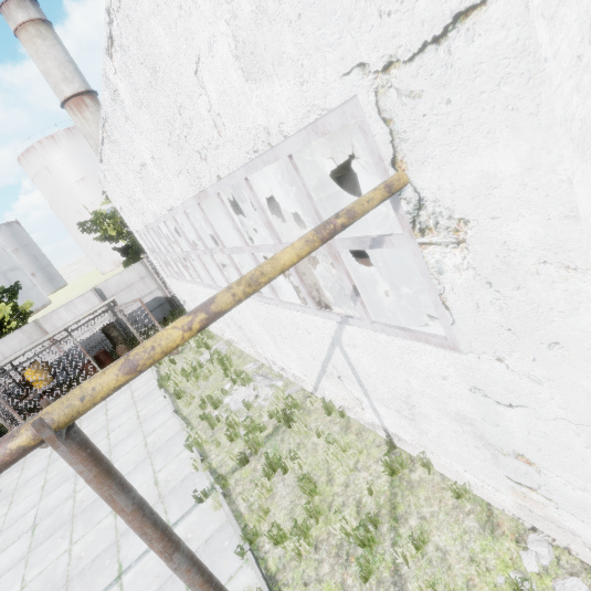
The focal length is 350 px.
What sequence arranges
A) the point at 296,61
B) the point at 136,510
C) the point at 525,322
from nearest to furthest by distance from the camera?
the point at 136,510
the point at 525,322
the point at 296,61

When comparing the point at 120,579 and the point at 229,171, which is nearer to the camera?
the point at 229,171

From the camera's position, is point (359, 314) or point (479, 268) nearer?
point (479, 268)

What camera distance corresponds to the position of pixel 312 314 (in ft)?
19.0

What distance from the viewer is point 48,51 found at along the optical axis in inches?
2086

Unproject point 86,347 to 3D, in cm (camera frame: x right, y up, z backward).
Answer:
(-1134, -276, -2014)

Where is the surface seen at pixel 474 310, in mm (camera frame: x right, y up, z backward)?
(1489, -123, -2874)

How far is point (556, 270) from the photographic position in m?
2.12

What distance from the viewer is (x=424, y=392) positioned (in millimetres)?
4345

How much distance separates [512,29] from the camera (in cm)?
157

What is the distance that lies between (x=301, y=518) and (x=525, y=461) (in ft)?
12.5

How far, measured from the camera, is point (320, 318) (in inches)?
217

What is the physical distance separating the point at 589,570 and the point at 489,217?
411cm

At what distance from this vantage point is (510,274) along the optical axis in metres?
2.39

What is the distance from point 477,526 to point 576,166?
4.67 metres

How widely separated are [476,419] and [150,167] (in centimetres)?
796

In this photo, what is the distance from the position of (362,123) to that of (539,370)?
2376 millimetres

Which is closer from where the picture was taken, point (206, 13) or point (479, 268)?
point (479, 268)

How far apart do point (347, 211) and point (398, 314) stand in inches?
301

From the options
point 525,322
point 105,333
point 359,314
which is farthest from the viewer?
point 105,333

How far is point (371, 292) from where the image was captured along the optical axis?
1144 cm

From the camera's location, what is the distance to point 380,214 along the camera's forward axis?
419 inches

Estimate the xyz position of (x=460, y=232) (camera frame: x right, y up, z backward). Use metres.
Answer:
(1.21, 0.47, -2.51)
